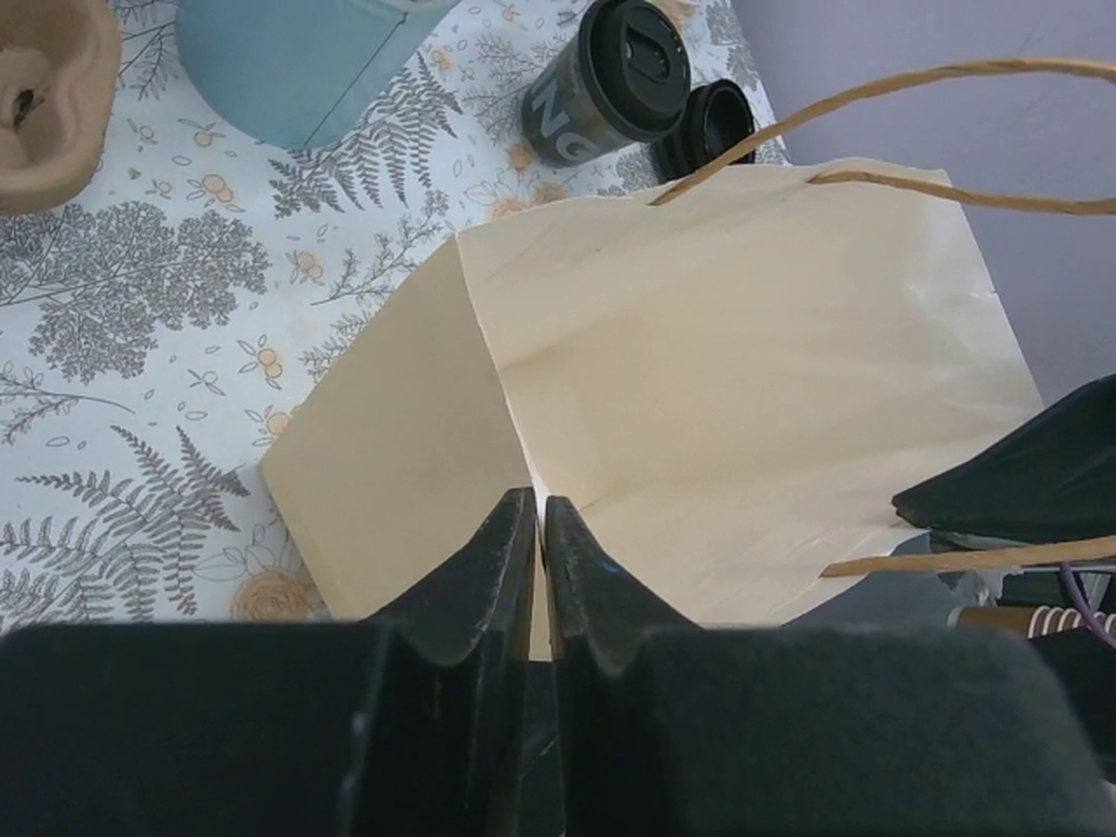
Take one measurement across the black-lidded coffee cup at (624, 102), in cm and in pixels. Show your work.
True span ≈ 8.3 cm
Edges: (560, 54), (666, 134)
Apparent span = √((666 - 560)² + (134 - 54)²) = 133 px
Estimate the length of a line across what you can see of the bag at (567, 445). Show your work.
True span ≈ 34.4 cm
Edges: (297, 540), (997, 296)
Apparent span = √((997 - 297)² + (540 - 296)²) = 741 px
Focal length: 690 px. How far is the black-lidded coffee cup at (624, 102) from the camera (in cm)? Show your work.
Distance from the camera = focal length · true span / apparent span = 690 · 8.3 / 133 = 43.1 cm
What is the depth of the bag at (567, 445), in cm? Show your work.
Distance from the camera = focal length · true span / apparent span = 690 · 34.4 / 741 = 32.0 cm
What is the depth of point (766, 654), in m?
0.033
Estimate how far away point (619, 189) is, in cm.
54.8
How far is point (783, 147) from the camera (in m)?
0.706
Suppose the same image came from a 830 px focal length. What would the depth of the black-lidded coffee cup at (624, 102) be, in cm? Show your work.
Distance from the camera = focal length · true span / apparent span = 830 · 8.3 / 133 = 51.8 cm
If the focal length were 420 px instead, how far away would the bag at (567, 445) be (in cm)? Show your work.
Distance from the camera = focal length · true span / apparent span = 420 · 34.4 / 741 = 19.5 cm
